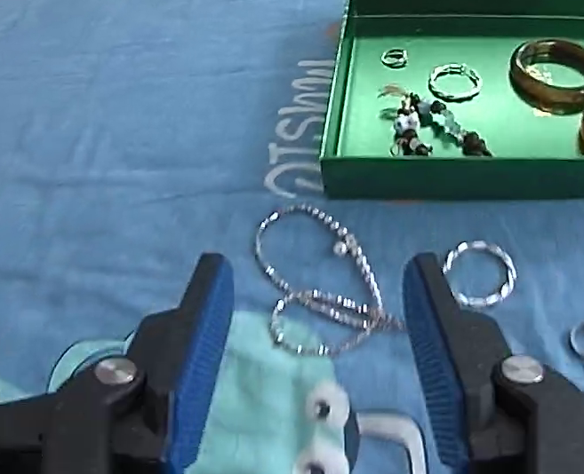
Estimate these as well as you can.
Prompt: Which is more close to camera, the green tray seen at (540, 180) or the point at (452, 404)?
Response: the point at (452, 404)

Prompt: Distance of the point at (332, 168) from the lens?
Response: 12.3 inches

Prompt: Which is farther out, the point at (47, 193) or the point at (84, 335)?
Response: the point at (47, 193)

Prompt: which is nearer, the point at (156, 423) or the point at (154, 277)
Response: the point at (156, 423)

Prompt: How far away does the point at (191, 229) sit from the point where this was shot?
Response: 13.2 inches

